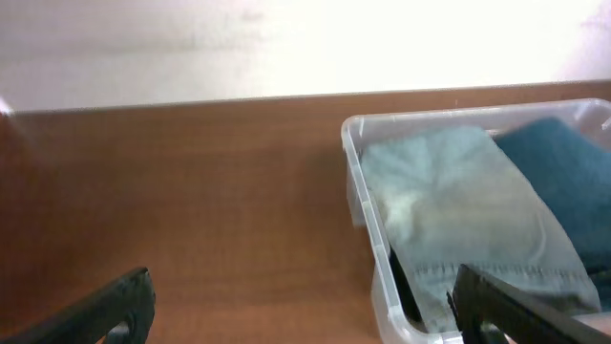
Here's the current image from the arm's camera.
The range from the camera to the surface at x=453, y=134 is 0.399 m.
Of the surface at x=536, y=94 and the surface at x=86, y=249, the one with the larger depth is the surface at x=536, y=94.
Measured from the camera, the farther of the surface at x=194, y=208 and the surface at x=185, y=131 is the surface at x=185, y=131.
